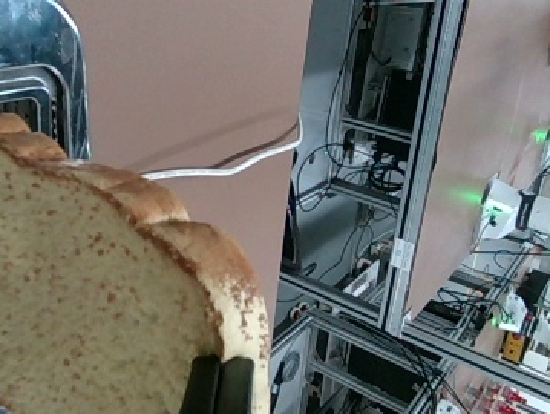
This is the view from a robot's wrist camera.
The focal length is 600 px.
**Question:** I'm trying to figure out how much farther back point column 451, row 192 is than point column 108, row 411. Any idea? (Unit: m) Use a full sentence.
**Answer:** Taking point column 108, row 411 as the reference, point column 451, row 192 is farther away by 1.39 m.

**Question:** Where along the depth axis is point column 419, row 229, counting from the camera? (Unit: m) Use a full sentence.
**Answer:** Point column 419, row 229 lies at roughly 1.45 m from the camera.

**Question:** Guess how far point column 26, row 275 is from the lens. (Unit: m) Use a full sentence.
**Answer:** The estimated depth of point column 26, row 275 from the camera is 0.21 m.

**Question:** What's the distance from my viewpoint to point column 536, row 115? (Unit: m) Use a full sentence.
**Answer:** The camera is separated from point column 536, row 115 by 2.25 m.

**Question:** Which is the closer of the two, point column 45, row 371 or point column 417, row 138? Use a full sentence.
**Answer:** Weighing point column 45, row 371 against point column 417, row 138 for camera distance, the nearer is point column 45, row 371.

